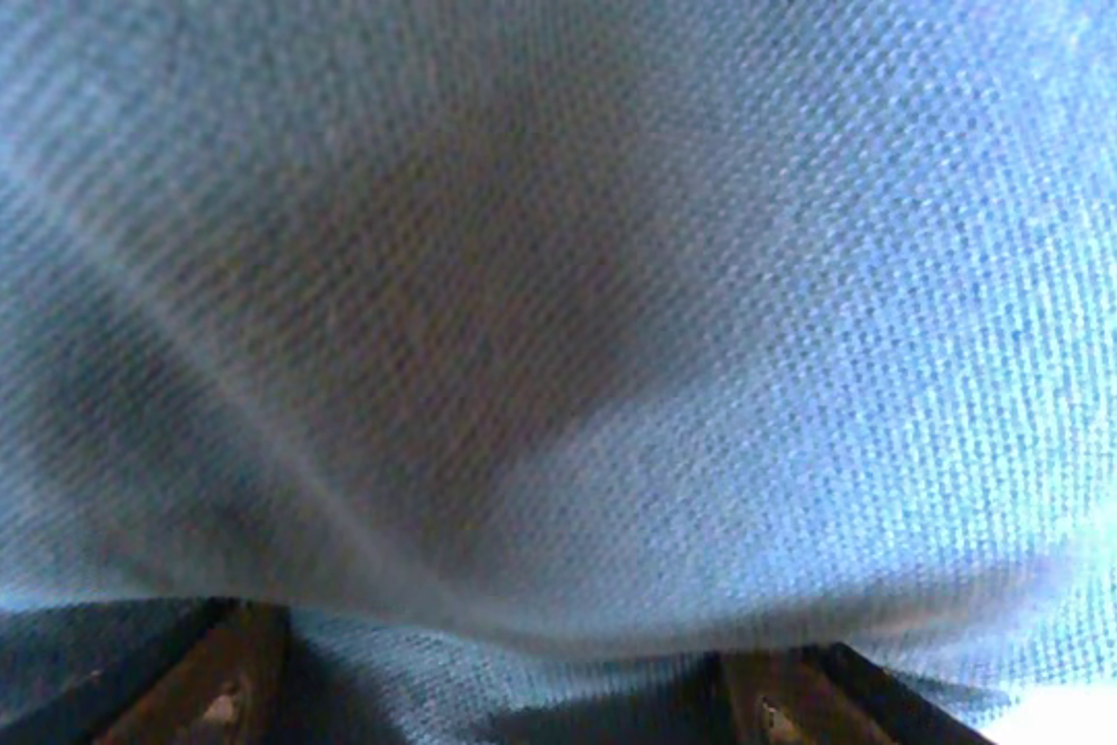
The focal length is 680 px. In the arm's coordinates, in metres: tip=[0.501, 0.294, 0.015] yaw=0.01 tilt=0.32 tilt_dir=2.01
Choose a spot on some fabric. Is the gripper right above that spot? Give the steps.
Fabric: pixel (571, 334)
Spot straight below the gripper: (500, 612)
Offset right in the image ≈ 0.010 m
Offset up in the image ≈ 0.042 m
Image right, in the arm's axes = (cos(yaw), sin(yaw)) = (cos(0.01), sin(0.01)) = (1.000, 0.010)
Image up, in the arm's axes = (-sin(yaw), cos(yaw)) = (-0.010, 1.000)
Move = offset right × image right + offset up × image up = 0.010 × (1.000, 0.010) + 0.042 × (-0.010, 1.000) = (0.010, 0.042) m
New position = tip + move = (0.501, 0.294) + (0.010, 0.042) = (0.511, 0.336) m
Distance to move = √(0.010² + 0.042²) = 0.043 m
Lined up (within 0.02 m)? 0.043 ≥ 0.02, so no
